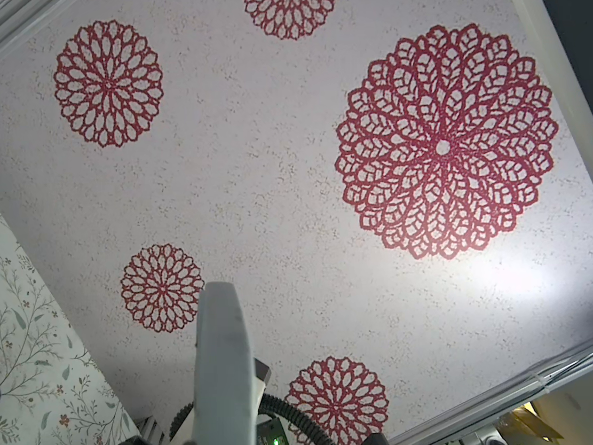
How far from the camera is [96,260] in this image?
0.64m

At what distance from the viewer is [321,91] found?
0.69 m

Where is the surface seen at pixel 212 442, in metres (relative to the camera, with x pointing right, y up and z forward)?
(-0.015, -0.035, 0.057)

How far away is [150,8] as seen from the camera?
2.073 ft

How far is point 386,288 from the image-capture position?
73.2cm

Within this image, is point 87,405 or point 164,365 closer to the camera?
point 87,405

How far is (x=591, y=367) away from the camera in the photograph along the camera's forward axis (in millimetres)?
767

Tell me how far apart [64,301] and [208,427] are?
0.74 meters

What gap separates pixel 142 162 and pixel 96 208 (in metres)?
0.12

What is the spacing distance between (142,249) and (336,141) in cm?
41.4

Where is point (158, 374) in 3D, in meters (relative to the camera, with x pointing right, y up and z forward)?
(-0.284, -0.291, 0.674)

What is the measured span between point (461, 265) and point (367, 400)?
30.8cm

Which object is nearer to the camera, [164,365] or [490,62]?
[164,365]

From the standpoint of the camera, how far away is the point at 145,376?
67.0 cm

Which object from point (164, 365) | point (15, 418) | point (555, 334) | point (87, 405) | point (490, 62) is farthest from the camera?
point (555, 334)

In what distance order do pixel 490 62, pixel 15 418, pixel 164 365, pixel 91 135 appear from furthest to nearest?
1. pixel 490 62
2. pixel 164 365
3. pixel 91 135
4. pixel 15 418

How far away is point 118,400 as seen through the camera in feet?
1.96

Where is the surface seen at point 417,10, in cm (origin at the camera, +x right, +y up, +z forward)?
(19.5, 33.6, 70.1)

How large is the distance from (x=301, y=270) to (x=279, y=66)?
1.151 feet

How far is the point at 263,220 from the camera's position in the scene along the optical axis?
688mm

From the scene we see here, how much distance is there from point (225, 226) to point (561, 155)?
0.62 meters

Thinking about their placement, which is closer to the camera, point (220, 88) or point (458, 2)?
point (220, 88)

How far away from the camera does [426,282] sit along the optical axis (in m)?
0.74
